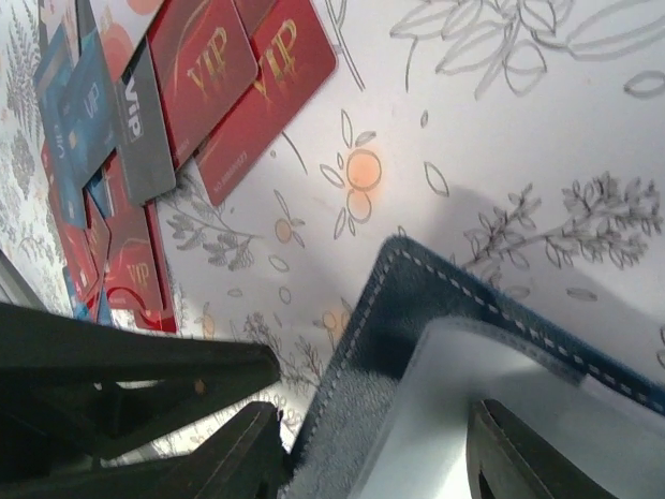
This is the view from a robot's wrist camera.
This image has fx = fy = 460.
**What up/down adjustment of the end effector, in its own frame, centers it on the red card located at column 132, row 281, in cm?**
Down: 4.8 cm.

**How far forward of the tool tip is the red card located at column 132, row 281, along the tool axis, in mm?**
150 mm.

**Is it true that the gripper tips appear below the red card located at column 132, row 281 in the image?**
Yes.

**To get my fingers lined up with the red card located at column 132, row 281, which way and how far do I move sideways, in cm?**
Left: 13.8 cm.

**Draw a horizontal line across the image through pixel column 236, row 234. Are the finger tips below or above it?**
Below.

